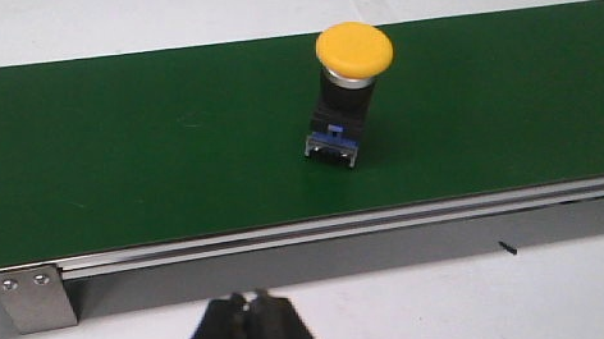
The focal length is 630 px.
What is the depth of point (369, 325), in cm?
37.7
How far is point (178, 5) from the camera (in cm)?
55.2
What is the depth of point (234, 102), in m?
0.39
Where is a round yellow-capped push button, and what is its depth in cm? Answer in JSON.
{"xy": [351, 47], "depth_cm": 30.7}
